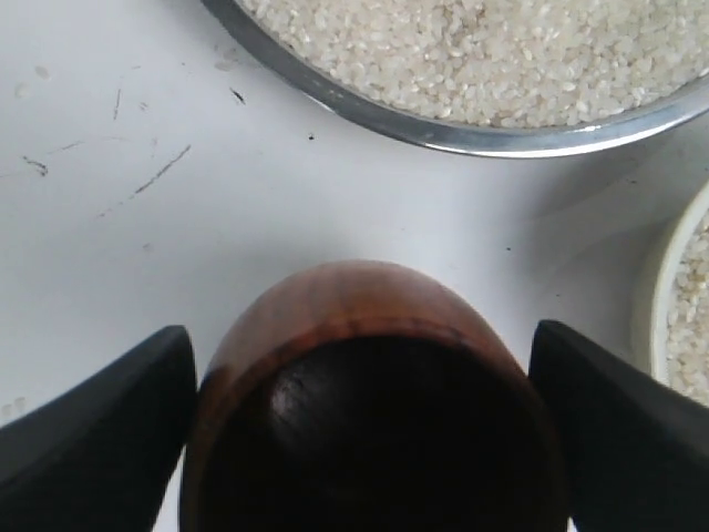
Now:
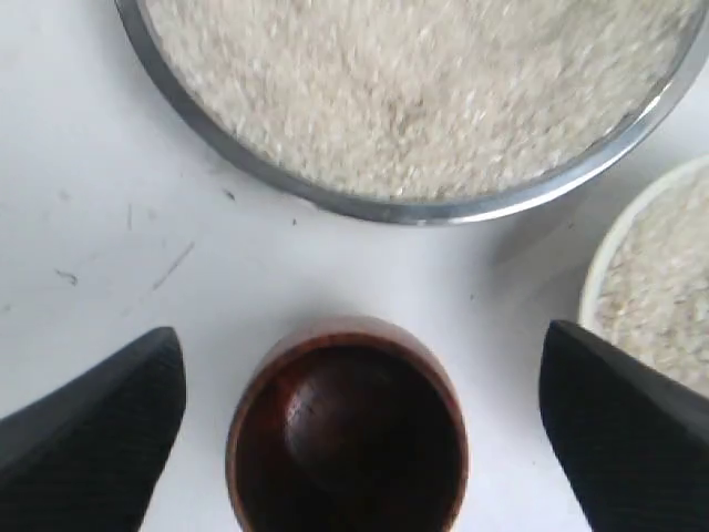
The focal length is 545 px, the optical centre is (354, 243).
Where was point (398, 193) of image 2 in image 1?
[445, 113]
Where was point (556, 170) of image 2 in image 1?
[639, 109]
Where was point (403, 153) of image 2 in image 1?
[457, 67]
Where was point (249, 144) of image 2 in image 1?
[271, 31]
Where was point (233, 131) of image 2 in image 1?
[252, 12]
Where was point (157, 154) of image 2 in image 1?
[158, 35]
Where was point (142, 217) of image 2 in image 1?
[131, 109]
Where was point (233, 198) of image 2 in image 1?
[241, 100]
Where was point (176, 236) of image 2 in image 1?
[170, 137]
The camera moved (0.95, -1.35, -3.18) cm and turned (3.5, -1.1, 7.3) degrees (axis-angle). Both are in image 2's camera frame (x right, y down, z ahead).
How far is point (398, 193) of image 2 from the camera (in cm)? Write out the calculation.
Match in image 1: (445, 113)
Lens distortion: small
Without the rotation = (445, 113) rotated by (-3.5, 1.1, -7.3) degrees = (439, 136)
Parallax in y = 136 − 193 = -57 px
Pixels from centre = 136 − 243 = -107 px
Depth = (focal length × move down − pixels from centre × move ahead) / parallax = (545 × (-1.35) − (-107) × (-3.18)) / (-57) = (-735.75 − 340.26) / (-57) = -1076.01 / (-57) = 18.9 cm
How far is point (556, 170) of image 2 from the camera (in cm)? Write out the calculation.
Match in image 1: (639, 109)
Lens distortion: small
Without the rotation = (639, 109) rotated by (-3.5, 1.1, -7.3) degrees = (631, 107)
Parallax in x = 631 − 556 = 75 px
Pixels from centre = 631 − 354 = 277 px
Depth = (focal length × move right − pixels from centre × move ahead) / parallax = (545 × 0.95 − 277 × (-3.18)) / 75 = (517.75 − (-880.86)) / 75 = 1398.61 / 75 = 18.6 cm
